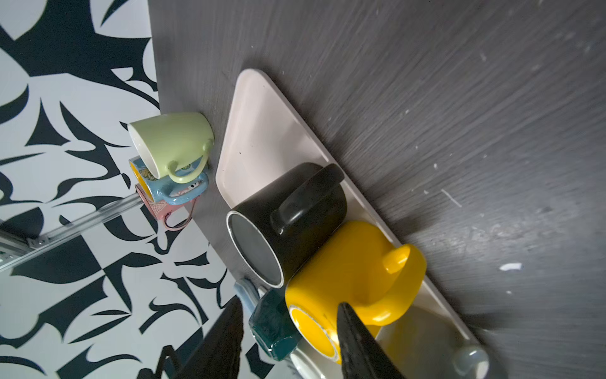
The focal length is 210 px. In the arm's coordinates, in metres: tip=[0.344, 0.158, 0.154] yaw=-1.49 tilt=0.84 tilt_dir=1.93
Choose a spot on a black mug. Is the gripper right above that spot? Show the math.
Black mug: pixel (285, 221)
Where the gripper would land: (411, 181)
Error right in the picture ≈ -0.052 m
Error up in the picture ≈ -0.018 m
Picture right, in the arm's axes = (cos(yaw), sin(yaw)) = (cos(-1.49), sin(-1.49)) = (0.081, -0.997)
Picture up, in the arm's axes = (-sin(yaw), cos(yaw)) = (0.997, 0.081)
Move = error right × picture right + error up × picture up = -0.052 × (0.081, -0.997) + (-0.018) × (0.997, 0.081) = (-0.022, 0.050) m
Target = tip + move = (0.344, 0.158) + (-0.022, 0.050) = (0.322, 0.208) m
Length of the move = √((-0.022)² + 0.050²) = 0.055 m
Lined up (within 0.02 m)? 0.055 ≥ 0.02, so no
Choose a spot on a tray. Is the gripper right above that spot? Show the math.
Tray: pixel (270, 141)
Where the gripper would land: (411, 181)
Error right in the picture ≈ -0.160 m
Error up in the picture ≈ -0.020 m (measured parallel to the ground, though from here the point appears above the landing spot)
Picture right, in the arm's axes = (cos(yaw), sin(yaw)) = (cos(-1.49), sin(-1.49)) = (0.081, -0.997)
Picture up, in the arm's axes = (-sin(yaw), cos(yaw)) = (0.997, 0.081)
Move = error right × picture right + error up × picture up = -0.160 × (0.081, -0.997) + (-0.020) × (0.997, 0.081) = (-0.033, 0.158) m
Target = tip + move = (0.344, 0.158) + (-0.033, 0.158) = (0.311, 0.316) m
Length of the move = √((-0.033)² + 0.158²) = 0.161 m
Lined up (within 0.02 m)? 0.161 ≥ 0.02, so no
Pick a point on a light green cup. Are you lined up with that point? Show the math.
Light green cup: pixel (173, 138)
Where the gripper would land: (411, 181)
Error right in the picture ≈ -0.298 m
Error up in the picture ≈ -0.040 m (measured parallel to the ground, though from here the point appears above the landing spot)
Picture right, in the arm's axes = (cos(yaw), sin(yaw)) = (cos(-1.49), sin(-1.49)) = (0.081, -0.997)
Picture up, in the arm's axes = (-sin(yaw), cos(yaw)) = (0.997, 0.081)
Move = error right × picture right + error up × picture up = -0.298 × (0.081, -0.997) + (-0.040) × (0.997, 0.081) = (-0.064, 0.294) m
Target = tip + move = (0.344, 0.158) + (-0.064, 0.294) = (0.280, 0.452) m
Length of the move = √((-0.064)² + 0.294²) = 0.301 m
Lined up (within 0.02 m)? 0.301 ≥ 0.02, so no
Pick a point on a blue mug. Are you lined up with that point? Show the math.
Blue mug: pixel (161, 188)
Where the gripper would land: (411, 181)
Error right in the picture ≈ -0.344 m
Error up in the picture ≈ -0.134 m
Picture right, in the arm's axes = (cos(yaw), sin(yaw)) = (cos(-1.49), sin(-1.49)) = (0.081, -0.997)
Picture up, in the arm's axes = (-sin(yaw), cos(yaw)) = (0.997, 0.081)
Move = error right × picture right + error up × picture up = -0.344 × (0.081, -0.997) + (-0.134) × (0.997, 0.081) = (-0.161, 0.332) m
Target = tip + move = (0.344, 0.158) + (-0.161, 0.332) = (0.183, 0.490) m
Length of the move = √((-0.161)² + 0.332²) = 0.369 m
Lined up (within 0.02 m)? 0.369 ≥ 0.02, so no
